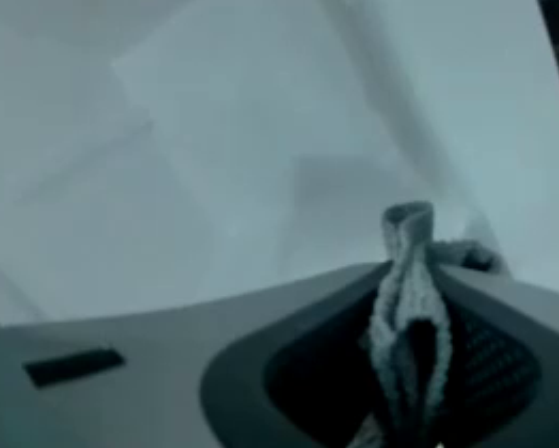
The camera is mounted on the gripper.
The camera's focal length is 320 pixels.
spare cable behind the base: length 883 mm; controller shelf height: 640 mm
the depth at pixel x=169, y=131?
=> 27.8 cm
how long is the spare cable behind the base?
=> 883 mm
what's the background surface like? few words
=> pale, whitish surface with faint creases
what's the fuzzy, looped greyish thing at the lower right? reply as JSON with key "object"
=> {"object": "folded piece of terry-like fabric"}
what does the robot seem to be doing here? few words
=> gripping a piece of fabric
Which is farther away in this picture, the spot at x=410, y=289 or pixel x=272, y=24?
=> Pixel x=272, y=24
